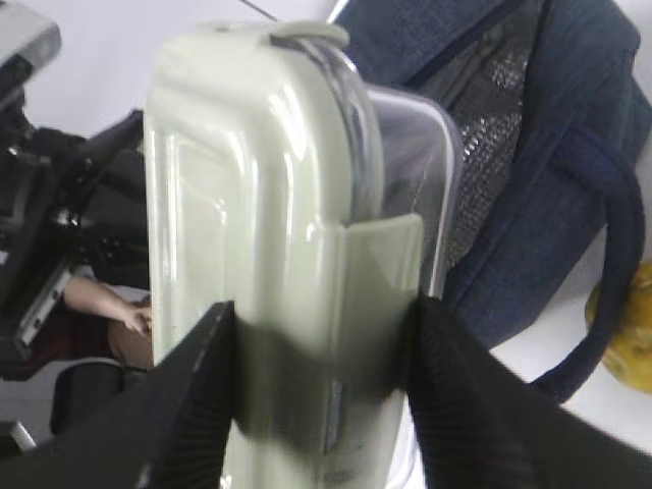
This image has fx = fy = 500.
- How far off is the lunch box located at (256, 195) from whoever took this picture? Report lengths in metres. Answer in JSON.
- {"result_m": 0.093}
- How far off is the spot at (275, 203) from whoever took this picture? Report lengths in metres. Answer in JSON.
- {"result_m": 0.092}
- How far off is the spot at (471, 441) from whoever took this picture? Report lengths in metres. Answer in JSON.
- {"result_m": 0.072}
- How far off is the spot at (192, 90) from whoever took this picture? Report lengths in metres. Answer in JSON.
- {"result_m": 0.111}
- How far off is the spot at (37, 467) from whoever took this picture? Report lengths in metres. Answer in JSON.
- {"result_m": 0.059}
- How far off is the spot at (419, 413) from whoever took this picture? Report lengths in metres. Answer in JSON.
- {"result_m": 0.103}
